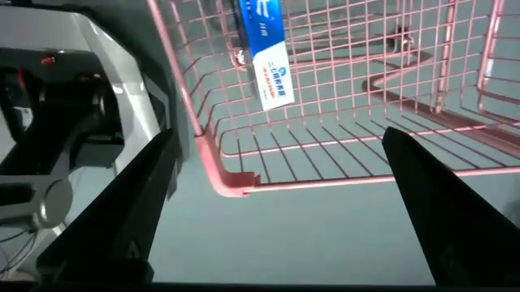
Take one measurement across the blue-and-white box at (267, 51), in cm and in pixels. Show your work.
Real span ≈ 3.9 cm
Edge pixels: (250, 55), (286, 48)
Span in pixels = √((286 − 250)² + (55 − 48)²) = 37 px
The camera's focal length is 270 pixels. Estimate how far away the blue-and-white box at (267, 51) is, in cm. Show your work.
Distance = focal length × real span / span in pixels = 270 × 3.9 / 37 = 28.5 cm
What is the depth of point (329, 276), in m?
1.520
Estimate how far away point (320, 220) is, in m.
1.272
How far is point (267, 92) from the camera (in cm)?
30.2
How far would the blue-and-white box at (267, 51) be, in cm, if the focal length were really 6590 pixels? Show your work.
Distance = focal length × real span / span in pixels = 6590 × 3.9 / 37 = 694.6 cm
